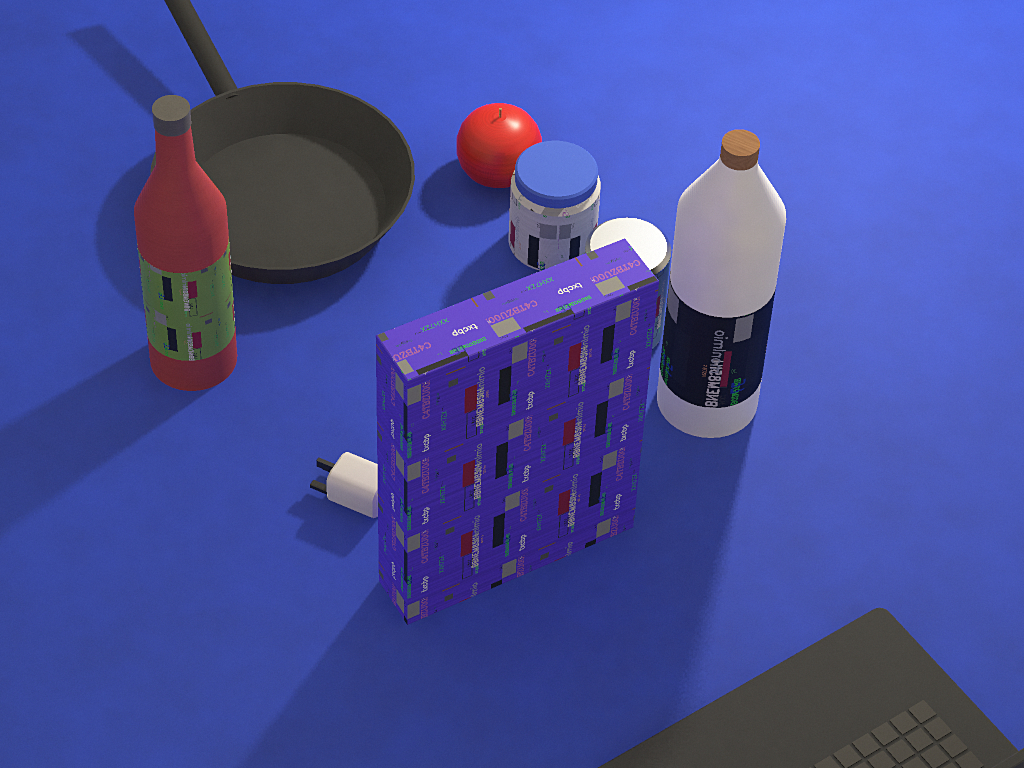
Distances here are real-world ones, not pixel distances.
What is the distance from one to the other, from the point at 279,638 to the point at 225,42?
71.0cm

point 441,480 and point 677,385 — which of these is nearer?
point 441,480

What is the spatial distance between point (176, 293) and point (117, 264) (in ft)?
0.678

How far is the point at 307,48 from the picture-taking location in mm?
2625

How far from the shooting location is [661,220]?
8.165ft

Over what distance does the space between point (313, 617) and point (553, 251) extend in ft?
1.411

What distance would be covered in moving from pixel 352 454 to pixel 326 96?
16.80 inches

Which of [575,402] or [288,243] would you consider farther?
[288,243]

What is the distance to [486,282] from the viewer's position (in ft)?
7.979

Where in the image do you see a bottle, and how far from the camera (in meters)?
(184, 260), 2.214 meters

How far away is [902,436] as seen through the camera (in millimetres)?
2329

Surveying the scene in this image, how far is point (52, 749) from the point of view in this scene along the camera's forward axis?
82.61 inches

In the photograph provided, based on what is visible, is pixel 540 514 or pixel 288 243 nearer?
pixel 540 514

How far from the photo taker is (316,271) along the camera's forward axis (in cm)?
239.7

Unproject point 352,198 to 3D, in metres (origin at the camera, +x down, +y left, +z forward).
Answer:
(-0.171, 0.147, 2.490)

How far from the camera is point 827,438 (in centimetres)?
232.5

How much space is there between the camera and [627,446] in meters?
2.163

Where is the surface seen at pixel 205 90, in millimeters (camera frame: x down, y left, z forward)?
(-281, 293, 2583)
